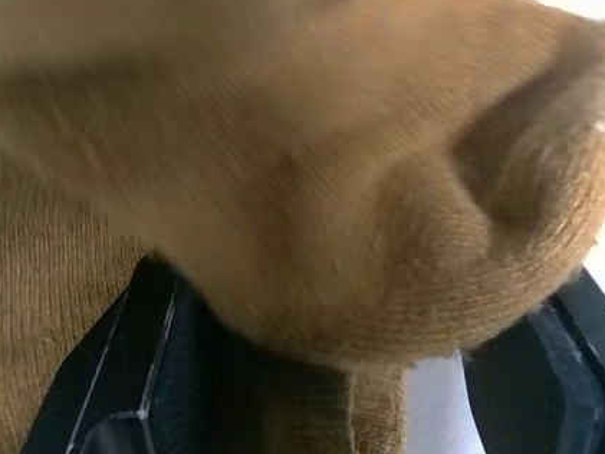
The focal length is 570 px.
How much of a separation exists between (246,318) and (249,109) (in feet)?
0.083

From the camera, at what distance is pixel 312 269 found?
65 mm

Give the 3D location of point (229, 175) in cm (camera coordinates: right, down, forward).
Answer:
(-0.9, -0.6, 6.9)

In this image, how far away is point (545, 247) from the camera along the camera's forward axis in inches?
2.46

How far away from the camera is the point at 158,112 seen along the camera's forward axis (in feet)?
0.228

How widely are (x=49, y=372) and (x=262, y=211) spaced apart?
3.9cm

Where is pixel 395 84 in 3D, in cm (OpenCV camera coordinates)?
(1.3, -2.1, 8.1)

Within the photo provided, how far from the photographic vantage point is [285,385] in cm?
7.6

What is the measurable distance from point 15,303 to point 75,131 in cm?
2.6

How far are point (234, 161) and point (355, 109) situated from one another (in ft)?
0.061

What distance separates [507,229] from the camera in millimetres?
64

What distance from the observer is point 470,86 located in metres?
0.080

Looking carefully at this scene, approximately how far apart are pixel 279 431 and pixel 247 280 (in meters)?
0.023

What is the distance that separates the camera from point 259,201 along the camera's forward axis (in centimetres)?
6.8

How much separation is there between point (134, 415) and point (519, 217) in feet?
0.155

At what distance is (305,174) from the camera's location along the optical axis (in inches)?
2.66

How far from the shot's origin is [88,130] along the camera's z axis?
0.240ft

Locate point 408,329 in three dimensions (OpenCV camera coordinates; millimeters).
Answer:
(11, 11, 62)
